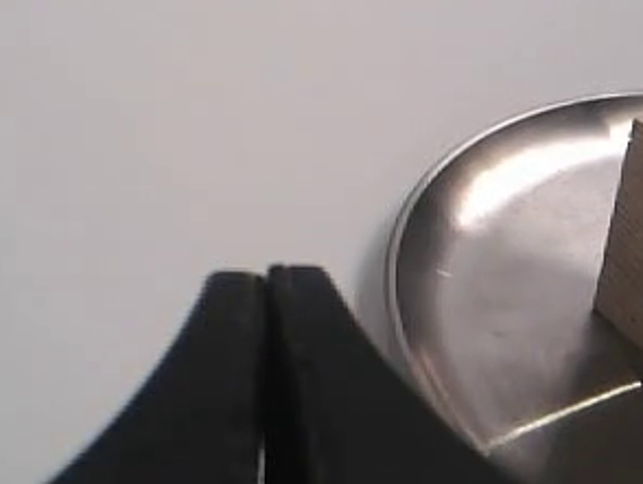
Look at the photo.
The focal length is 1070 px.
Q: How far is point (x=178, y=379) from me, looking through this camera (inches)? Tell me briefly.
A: Point (x=178, y=379) lies at roughly 3.7 inches from the camera.
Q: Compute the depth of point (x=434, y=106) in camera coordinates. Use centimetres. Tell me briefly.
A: Point (x=434, y=106) has a depth from the camera of 48.4 centimetres.
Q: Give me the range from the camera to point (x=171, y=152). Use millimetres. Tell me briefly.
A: Along the camera's viewing axis, point (x=171, y=152) is 457 millimetres out.
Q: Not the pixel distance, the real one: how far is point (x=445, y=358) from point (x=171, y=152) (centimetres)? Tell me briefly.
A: Between point (x=445, y=358) and point (x=171, y=152), the distance is 15.9 centimetres.
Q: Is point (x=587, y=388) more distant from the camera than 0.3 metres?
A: Yep.
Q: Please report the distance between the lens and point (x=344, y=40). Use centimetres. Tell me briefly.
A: Seen from the camera, point (x=344, y=40) lies at a depth of 52.9 centimetres.
